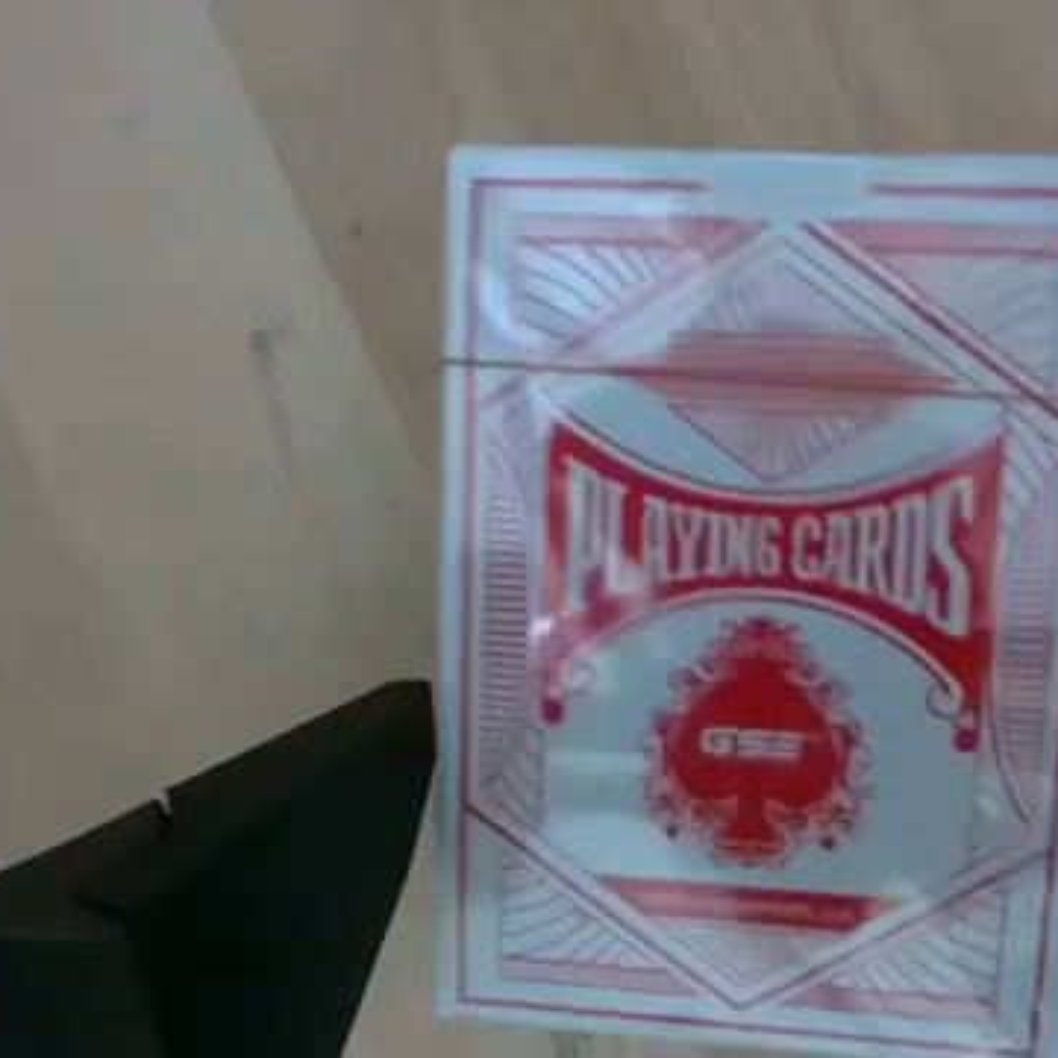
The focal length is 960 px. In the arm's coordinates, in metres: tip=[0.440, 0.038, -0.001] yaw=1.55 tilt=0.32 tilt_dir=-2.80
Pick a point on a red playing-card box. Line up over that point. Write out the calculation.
Red playing-card box: at (789, 589)
Spot straight below the gripper: (763, 705)
Offset right in the picture ≈ 0.003 m
Offset up in the picture ≈ 0.015 m
Picture right, in the arm's axes = (cos(yaw), sin(yaw)) = (cos(1.55), sin(1.55)) = (0.021, 1.000)
Picture up, in the arm's axes = (-sin(yaw), cos(yaw)) = (-1.000, 0.021)
Move = offset right × picture right + offset up × picture up = 0.003 × (0.021, 1.000) + 0.015 × (-1.000, 0.021) = (-0.015, 0.003) m
Target = tip + move = (0.440, 0.038) + (-0.015, 0.003) = (0.425, 0.041) m
Distance to move = √((-0.015)² + 0.003²) = 0.015 m
Lined up before the move (within 0.02 m)? 0.015 < 0.02, so yes
